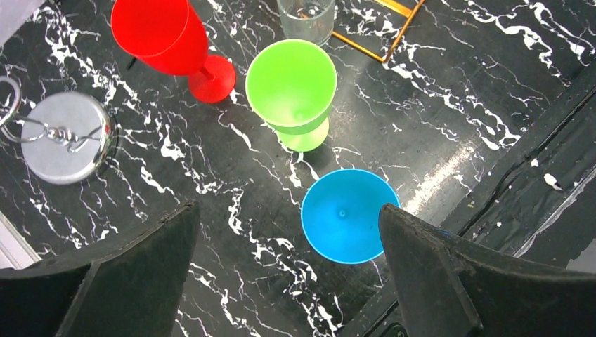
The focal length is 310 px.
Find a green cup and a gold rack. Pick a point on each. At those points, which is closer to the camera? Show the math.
Green cup: at (290, 76), depth ~ 32.0 cm
Gold rack: at (358, 47), depth ~ 44.2 cm
Depths: 32.0 < 44.2
Closer: green cup
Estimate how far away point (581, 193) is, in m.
0.39
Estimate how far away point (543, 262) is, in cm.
39.0
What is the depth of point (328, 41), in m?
0.45
